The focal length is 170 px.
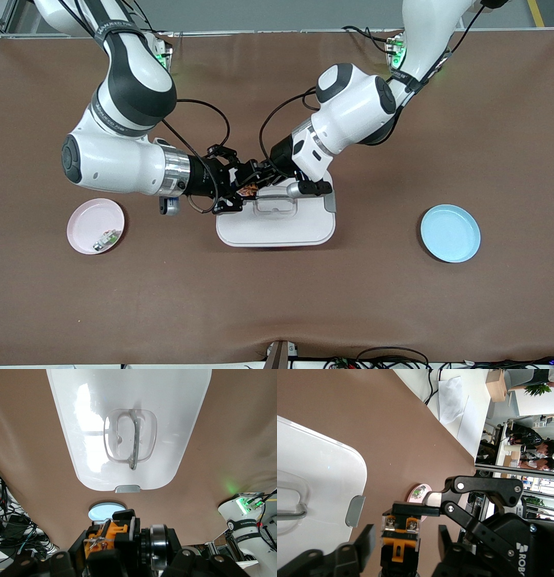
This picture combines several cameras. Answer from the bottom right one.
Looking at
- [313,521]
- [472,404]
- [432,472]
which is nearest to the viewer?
[313,521]

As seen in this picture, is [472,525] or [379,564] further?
[379,564]

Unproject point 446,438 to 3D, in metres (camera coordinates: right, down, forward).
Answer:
(0.155, -0.193, 0.881)

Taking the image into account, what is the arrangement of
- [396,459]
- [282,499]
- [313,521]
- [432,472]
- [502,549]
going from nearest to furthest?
[502,549], [282,499], [313,521], [396,459], [432,472]

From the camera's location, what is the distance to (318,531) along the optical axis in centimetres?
28.7

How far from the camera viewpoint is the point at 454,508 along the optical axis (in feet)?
0.457

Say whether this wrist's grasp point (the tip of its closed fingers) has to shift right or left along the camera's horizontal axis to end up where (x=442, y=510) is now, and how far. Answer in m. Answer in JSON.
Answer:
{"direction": "right", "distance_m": 0.032}

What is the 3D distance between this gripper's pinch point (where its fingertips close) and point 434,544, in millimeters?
866

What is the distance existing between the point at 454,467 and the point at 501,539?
89.2 centimetres

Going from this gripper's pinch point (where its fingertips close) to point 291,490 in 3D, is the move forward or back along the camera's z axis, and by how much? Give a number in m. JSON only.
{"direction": "forward", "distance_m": 0.084}

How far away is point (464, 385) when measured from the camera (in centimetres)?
96.2

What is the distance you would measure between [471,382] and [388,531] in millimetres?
1140

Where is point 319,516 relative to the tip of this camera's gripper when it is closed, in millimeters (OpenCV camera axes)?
(-156, 10, 121)

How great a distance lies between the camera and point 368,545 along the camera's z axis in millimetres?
141

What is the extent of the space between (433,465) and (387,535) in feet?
2.287

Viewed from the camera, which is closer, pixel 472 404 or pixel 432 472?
pixel 432 472

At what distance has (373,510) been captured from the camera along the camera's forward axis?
22.41 inches

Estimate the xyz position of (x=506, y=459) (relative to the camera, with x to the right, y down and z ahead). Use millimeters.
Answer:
(1091, -188, 2029)

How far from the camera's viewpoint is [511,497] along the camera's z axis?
0.483 ft

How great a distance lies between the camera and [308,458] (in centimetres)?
25.9

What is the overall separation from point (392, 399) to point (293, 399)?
28.9cm

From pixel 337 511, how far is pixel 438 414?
2.167 feet

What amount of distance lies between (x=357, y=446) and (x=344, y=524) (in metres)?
0.246

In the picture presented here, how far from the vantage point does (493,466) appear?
1.179 meters

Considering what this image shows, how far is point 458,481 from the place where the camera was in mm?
141

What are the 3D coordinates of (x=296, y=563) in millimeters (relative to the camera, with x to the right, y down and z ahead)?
(-72, 53, 100)

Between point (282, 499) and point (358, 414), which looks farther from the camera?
point (358, 414)
